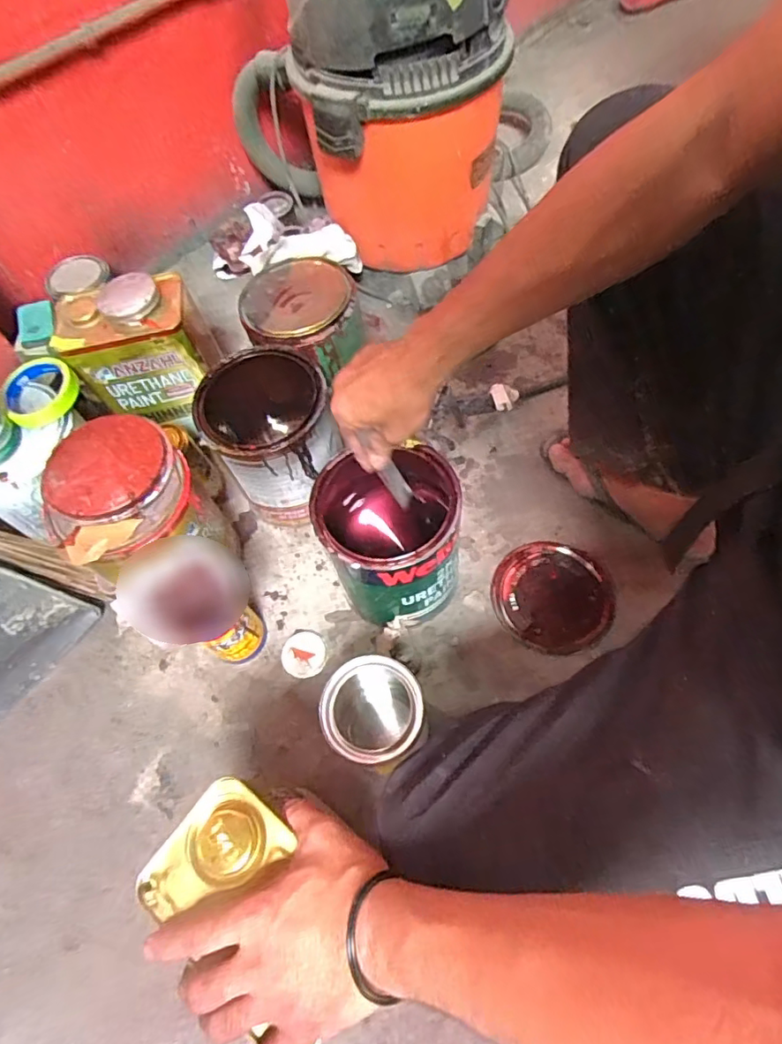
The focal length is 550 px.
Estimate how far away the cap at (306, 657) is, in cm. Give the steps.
Edge pixels: (303, 630), (303, 679)
Real size ≈ 6.5 cm
Size in the image = 679 - 630 = 49 px
Distance = focal length * real size / size in the image = 550 * 6.5 / 49 = 73.0 cm
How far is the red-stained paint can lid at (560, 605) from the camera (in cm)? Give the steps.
Edge pixels: (491, 598), (616, 598)
Real size ≈ 16.7 cm
Size in the image = 616 - 491 = 125 px
Distance = focal length * real size / size in the image = 550 * 16.7 / 125 = 73.5 cm
